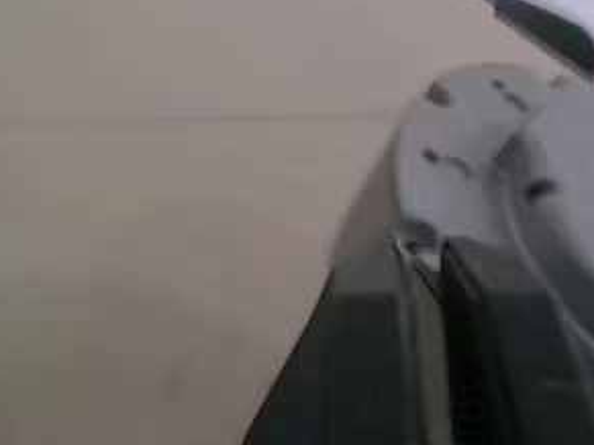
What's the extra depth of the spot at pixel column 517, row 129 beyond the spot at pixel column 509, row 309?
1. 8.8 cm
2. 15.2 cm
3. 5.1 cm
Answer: 3
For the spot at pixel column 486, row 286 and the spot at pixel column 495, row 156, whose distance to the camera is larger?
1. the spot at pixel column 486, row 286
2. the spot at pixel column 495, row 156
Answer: 2
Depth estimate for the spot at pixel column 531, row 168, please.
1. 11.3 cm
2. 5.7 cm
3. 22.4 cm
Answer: 1
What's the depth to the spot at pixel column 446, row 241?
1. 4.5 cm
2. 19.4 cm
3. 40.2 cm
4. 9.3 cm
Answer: 4
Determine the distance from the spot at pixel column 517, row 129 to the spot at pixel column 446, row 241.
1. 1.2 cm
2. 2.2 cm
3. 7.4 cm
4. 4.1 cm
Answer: 4
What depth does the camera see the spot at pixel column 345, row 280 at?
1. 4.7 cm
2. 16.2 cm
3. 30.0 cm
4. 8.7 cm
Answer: 4
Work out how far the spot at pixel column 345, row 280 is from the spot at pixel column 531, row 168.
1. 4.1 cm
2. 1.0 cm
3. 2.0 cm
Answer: 1
